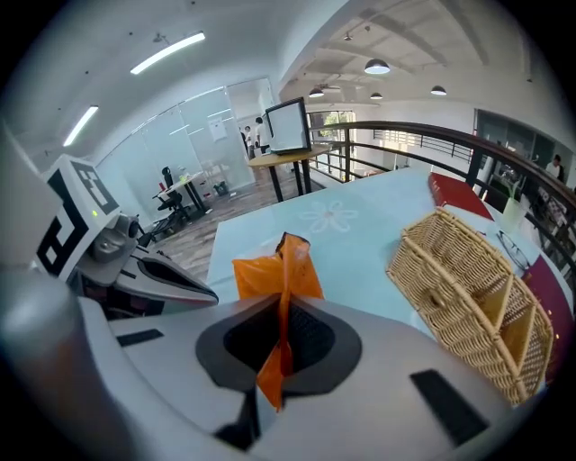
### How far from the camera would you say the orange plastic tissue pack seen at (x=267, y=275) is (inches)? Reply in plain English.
The estimated depth of the orange plastic tissue pack seen at (x=267, y=275) from the camera is 4.8 inches.

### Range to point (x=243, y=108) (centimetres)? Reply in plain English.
Relative to the camera, point (x=243, y=108) sits at a depth of 295.3 centimetres.

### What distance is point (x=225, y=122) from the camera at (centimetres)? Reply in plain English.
The distance between the lens and point (x=225, y=122) is 236.4 centimetres.

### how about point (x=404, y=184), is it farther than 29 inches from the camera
No

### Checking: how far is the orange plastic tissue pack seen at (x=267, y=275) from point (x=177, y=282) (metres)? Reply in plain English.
The orange plastic tissue pack seen at (x=267, y=275) and point (x=177, y=282) sit about 0.106 metres from each other.

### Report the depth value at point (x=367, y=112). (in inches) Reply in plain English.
In this image, the depth of point (x=367, y=112) is roughly 155.1 inches.

